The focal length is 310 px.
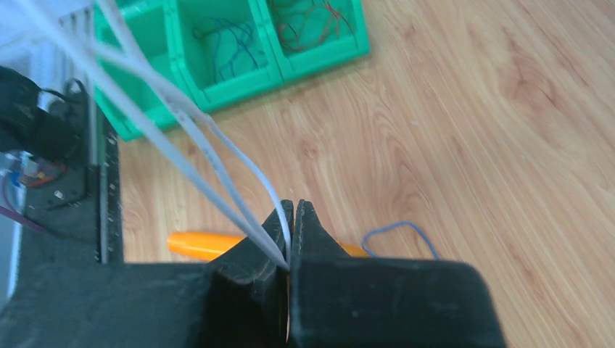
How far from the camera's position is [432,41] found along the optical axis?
1.397 feet

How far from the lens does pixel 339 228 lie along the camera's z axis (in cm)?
36.1

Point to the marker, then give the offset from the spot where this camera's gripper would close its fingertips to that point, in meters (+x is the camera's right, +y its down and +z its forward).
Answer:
(199, 243), offset (-0.115, 0.065, 0.211)

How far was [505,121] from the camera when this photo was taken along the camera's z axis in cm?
36.6

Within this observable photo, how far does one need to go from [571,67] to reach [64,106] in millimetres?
732

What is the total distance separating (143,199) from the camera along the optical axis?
1.405ft

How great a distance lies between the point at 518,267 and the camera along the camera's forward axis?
0.310 meters

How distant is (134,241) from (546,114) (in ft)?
1.749

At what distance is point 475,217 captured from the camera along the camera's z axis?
336 mm

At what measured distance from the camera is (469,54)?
1.336 feet

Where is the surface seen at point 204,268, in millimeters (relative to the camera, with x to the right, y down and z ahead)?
(-12, 11, 37)

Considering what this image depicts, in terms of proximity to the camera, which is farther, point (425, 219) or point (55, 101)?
point (55, 101)

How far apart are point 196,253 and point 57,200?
250 millimetres

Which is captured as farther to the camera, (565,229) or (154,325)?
(565,229)

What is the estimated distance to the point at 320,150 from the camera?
40.1 cm

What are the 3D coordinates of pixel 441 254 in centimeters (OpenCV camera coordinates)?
(14.5, 8.8, 32.9)

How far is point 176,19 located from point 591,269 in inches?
22.17

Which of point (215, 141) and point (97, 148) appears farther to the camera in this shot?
point (97, 148)
